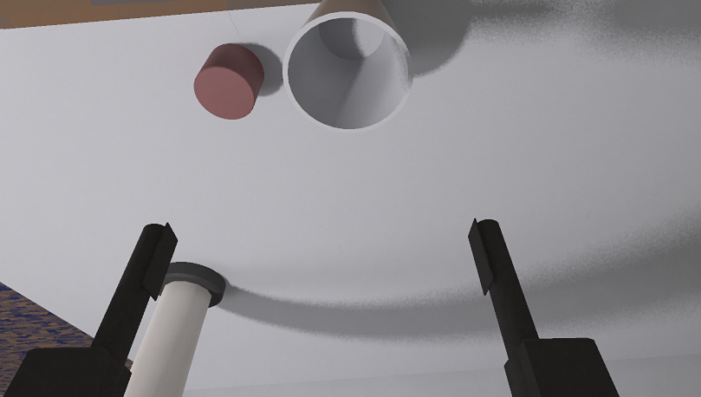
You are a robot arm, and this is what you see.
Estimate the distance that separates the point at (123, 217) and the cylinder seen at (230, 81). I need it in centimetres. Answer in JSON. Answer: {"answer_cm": 26.3}
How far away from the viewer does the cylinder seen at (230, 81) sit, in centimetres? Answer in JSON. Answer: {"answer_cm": 27.4}
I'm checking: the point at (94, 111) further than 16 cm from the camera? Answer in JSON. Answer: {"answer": true}
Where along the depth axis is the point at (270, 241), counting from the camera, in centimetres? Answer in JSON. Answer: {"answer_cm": 46.6}
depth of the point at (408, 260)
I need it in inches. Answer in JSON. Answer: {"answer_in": 19.1}
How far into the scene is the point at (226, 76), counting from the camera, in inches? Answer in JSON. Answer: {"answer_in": 10.7}
